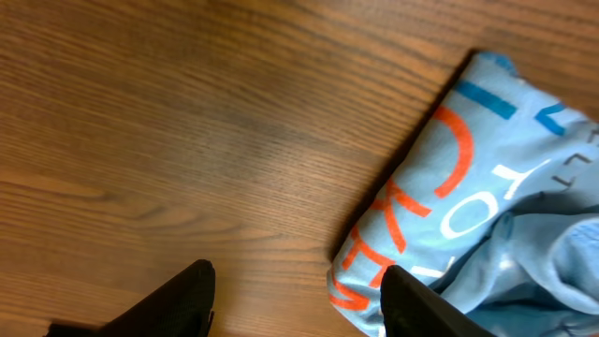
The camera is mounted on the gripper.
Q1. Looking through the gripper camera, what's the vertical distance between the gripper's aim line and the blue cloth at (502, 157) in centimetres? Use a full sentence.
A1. In the gripper's frame, the blue cloth at (502, 157)'s up/down displacement from the approach line is 0.4 cm up.

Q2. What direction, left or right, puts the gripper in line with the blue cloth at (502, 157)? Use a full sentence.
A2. In this image, the blue cloth at (502, 157) sits on the gripper's right.

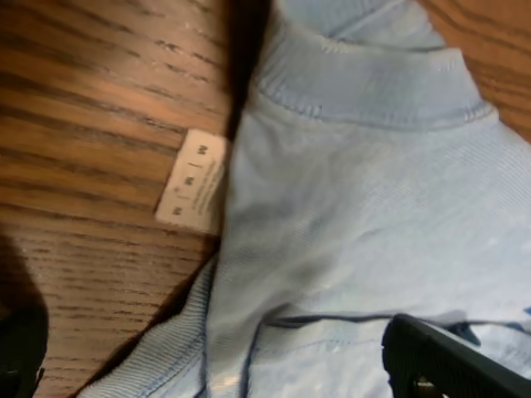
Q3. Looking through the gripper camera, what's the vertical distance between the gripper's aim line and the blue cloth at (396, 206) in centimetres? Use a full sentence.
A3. In the gripper's frame, the blue cloth's up/down displacement from the approach line is 2.3 cm up.

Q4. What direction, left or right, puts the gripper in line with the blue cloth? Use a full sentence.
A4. In this image, the blue cloth sits on the gripper's right.

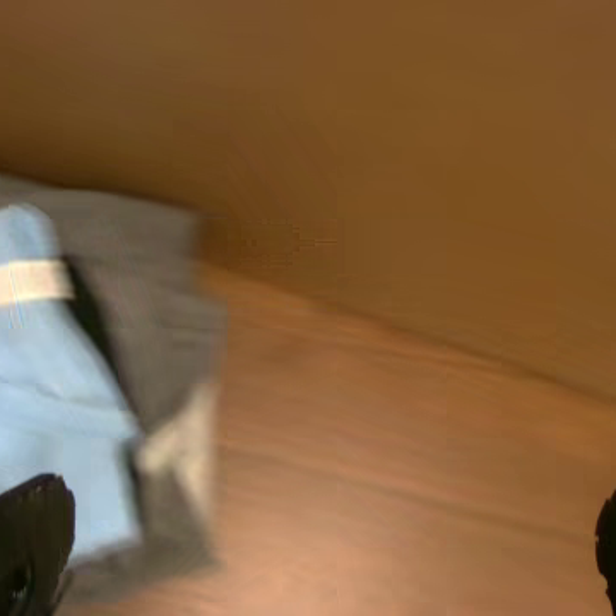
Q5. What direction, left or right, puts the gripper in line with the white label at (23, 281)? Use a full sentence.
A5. In this image, the white label at (23, 281) sits on the gripper's left.

